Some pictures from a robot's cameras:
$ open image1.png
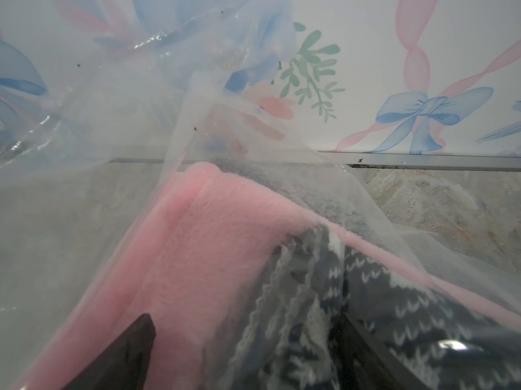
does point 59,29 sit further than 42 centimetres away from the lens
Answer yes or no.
no
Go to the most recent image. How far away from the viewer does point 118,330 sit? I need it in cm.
11.6 centimetres
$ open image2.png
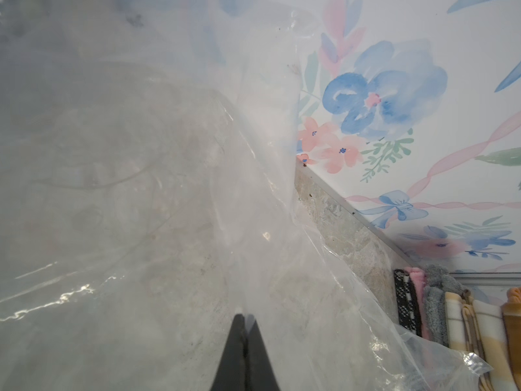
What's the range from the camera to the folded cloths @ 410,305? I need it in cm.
54.2 centimetres
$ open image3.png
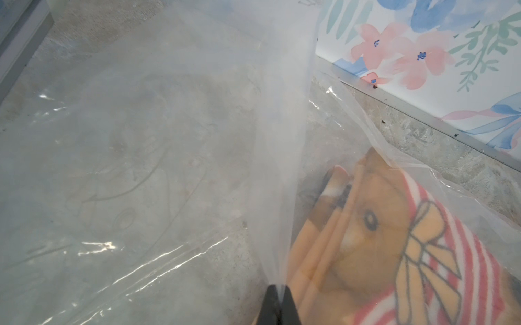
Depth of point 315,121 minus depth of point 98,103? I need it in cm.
6.6 centimetres
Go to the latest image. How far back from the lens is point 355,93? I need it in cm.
32.9 centimetres
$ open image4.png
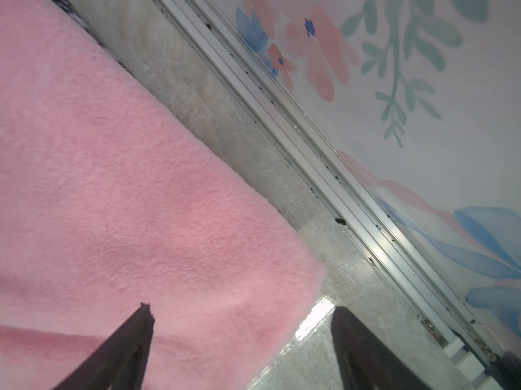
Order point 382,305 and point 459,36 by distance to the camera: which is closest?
point 459,36
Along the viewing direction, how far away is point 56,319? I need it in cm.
13.2 centimetres
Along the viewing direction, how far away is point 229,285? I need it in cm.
14.3 centimetres
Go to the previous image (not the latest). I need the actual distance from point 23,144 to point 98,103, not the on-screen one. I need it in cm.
5.9 centimetres
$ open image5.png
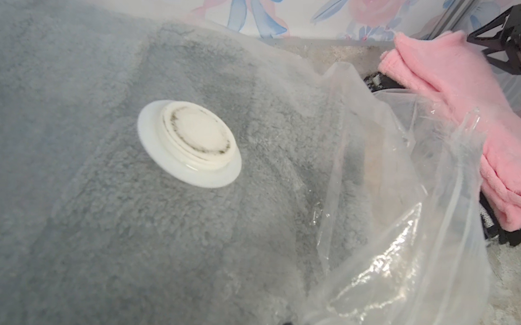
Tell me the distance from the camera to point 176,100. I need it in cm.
17.4 centimetres
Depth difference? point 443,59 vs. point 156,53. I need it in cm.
25.2 centimetres
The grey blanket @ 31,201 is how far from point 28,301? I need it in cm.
3.8 centimetres
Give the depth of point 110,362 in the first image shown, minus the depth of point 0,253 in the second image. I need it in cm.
-6.9 centimetres
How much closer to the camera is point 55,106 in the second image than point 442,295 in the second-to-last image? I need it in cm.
6.6 centimetres
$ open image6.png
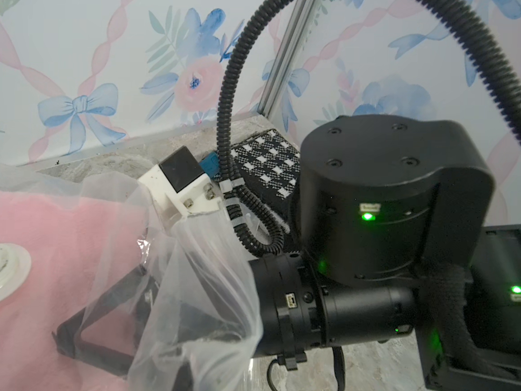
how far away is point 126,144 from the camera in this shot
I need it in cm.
57.6 centimetres
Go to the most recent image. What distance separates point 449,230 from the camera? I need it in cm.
14.5 centimetres
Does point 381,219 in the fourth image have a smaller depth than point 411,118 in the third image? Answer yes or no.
yes
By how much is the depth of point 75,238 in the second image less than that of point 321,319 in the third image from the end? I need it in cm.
6.6 centimetres
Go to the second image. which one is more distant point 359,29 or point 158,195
point 359,29
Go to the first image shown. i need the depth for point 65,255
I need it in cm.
23.8 centimetres
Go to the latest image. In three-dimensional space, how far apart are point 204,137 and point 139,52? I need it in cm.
22.3 centimetres
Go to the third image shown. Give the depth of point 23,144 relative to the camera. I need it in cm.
19.9 centimetres
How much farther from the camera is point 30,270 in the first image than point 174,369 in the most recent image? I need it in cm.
12.3 centimetres
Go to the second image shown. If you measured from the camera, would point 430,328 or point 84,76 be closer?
point 84,76
